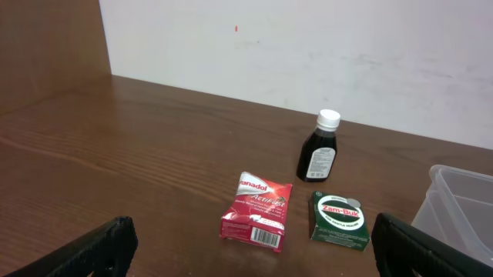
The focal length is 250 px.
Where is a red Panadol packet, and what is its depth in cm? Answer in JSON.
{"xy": [254, 218], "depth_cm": 26.7}
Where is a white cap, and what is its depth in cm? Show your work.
Position in the image: (329, 116)
Endpoints: (317, 117), (338, 123)
Size in pixels = sqrt((338 - 317)^2 + (123 - 117)^2) = 22 px
Real size ≈ 2.8 cm
Distance from the camera = focal length * real size / size in pixels = 250 * 2.8 / 22 = 31.8 cm
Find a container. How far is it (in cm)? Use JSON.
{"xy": [454, 216], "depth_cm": 21.5}
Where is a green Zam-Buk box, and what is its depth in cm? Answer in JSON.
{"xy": [337, 224], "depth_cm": 28.6}
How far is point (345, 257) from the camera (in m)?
0.28
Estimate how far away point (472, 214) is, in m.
0.29
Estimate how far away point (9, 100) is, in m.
0.48
